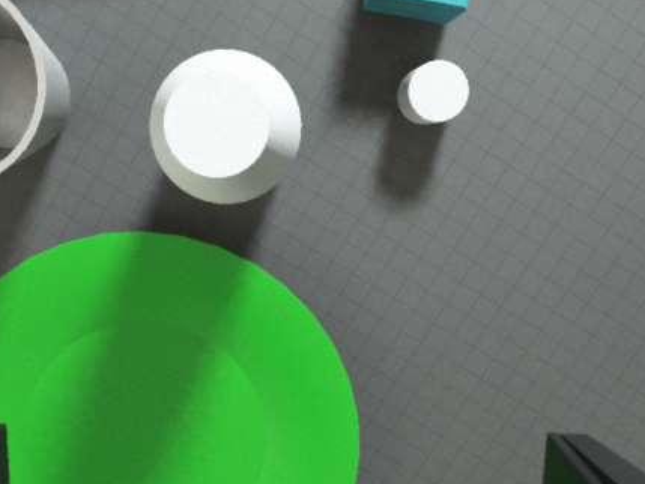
the bottle seen at x=224, y=127 vs the cylinder seen at x=433, y=92, which is further away
Tell me briefly. Answer: I'd go with the cylinder.
What's the length of the vector from the bottle seen at x=224, y=127 to the plate seen at x=151, y=435? Tell me briefly. Answer: About 212 mm.
does the surface at x=400, y=481 exceed 300 mm in distance from the camera
(yes/no) Answer: Yes
Give me the depth of the plate seen at x=151, y=435. Tell me briefly. Answer: Close to 381 mm.
What distance is the surface at x=621, y=139 from the camera at? Tell me briefly. Answer: It's 383 mm away.
So how far away from us is the surface at x=543, y=278 in this picture? Tell me briefly. Answer: 389 mm, roughly.
the camera and the surface at x=224, y=245 less than 700 mm apart? (yes/no) Answer: Yes
What is the depth value of the surface at x=352, y=292? Tell me briefly. Answer: About 383 mm from the camera.
